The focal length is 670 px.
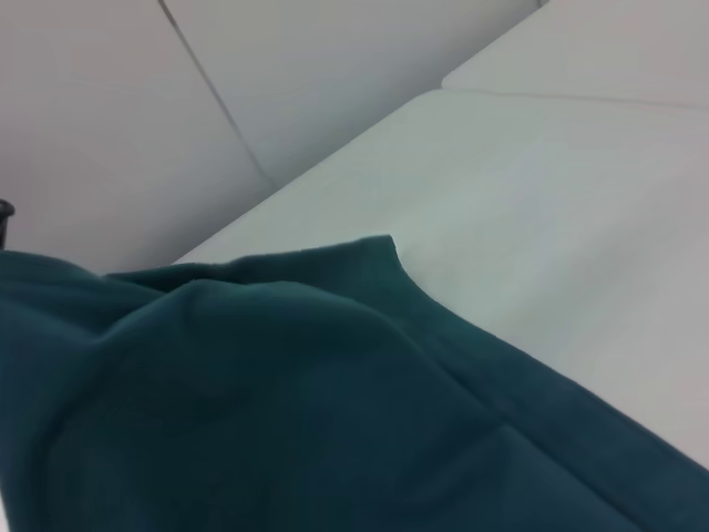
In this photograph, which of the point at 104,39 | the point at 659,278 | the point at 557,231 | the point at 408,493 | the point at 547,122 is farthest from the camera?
the point at 104,39

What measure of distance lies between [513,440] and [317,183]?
0.43 meters

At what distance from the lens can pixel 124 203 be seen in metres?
0.70

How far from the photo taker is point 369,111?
79.5 centimetres

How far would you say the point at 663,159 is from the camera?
16.69 inches

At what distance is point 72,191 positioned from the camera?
2.213 ft

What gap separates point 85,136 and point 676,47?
53.8 centimetres

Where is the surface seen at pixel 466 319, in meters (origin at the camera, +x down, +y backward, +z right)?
(0.028, -0.385, 0.061)

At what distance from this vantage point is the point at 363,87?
78.2 cm

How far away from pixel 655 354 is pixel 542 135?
0.27 m

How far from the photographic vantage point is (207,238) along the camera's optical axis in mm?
751

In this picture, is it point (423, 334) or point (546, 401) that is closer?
point (546, 401)

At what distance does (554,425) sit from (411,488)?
0.219 ft

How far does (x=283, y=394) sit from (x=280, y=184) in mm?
460

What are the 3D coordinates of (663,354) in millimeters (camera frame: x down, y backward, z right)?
(37, -299, 133)

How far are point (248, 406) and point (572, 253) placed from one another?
0.20 m

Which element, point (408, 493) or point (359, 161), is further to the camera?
point (359, 161)

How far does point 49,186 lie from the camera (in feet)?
2.18

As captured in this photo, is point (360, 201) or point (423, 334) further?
point (360, 201)

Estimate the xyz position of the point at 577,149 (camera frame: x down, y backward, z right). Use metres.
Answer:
(-0.087, -0.484, 0.155)

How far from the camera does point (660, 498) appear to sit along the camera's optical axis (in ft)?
0.79

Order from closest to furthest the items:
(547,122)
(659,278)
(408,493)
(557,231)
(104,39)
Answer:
(408,493) → (659,278) → (557,231) → (547,122) → (104,39)

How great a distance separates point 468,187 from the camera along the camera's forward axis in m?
0.52
